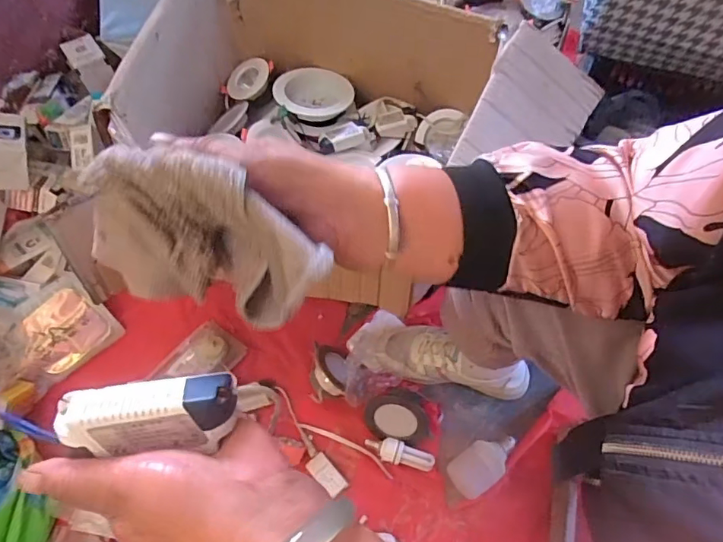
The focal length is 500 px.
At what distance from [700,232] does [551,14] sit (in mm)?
718

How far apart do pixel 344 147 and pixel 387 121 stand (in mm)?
86

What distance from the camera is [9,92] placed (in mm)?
1138

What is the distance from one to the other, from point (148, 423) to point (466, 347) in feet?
1.467

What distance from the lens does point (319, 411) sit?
78.5 centimetres

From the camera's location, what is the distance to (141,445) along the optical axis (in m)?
0.253

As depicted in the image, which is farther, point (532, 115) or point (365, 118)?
point (365, 118)

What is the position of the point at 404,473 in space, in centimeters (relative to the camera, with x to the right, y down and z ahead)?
(6.5, 30.1, 73.4)

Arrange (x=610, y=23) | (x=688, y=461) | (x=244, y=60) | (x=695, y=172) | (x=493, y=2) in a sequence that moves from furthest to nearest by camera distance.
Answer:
(x=244, y=60), (x=493, y=2), (x=610, y=23), (x=695, y=172), (x=688, y=461)

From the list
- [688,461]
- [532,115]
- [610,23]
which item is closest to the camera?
[688,461]

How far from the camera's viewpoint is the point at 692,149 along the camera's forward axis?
0.270 m

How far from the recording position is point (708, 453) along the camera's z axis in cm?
21.3

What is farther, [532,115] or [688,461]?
[532,115]

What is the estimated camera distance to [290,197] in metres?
0.280

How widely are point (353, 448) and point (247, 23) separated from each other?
2.340 feet

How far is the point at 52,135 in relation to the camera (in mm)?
1009

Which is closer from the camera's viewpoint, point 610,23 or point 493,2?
point 610,23

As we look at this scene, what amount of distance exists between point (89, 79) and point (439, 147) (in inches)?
33.35

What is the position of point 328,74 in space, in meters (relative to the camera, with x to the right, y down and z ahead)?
(-0.058, -0.350, 0.893)

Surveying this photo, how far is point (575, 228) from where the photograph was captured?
1.000ft

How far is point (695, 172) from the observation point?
0.266 meters

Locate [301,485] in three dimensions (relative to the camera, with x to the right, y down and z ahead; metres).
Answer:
(-0.030, 0.108, 0.250)

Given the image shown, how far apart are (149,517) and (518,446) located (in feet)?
1.975
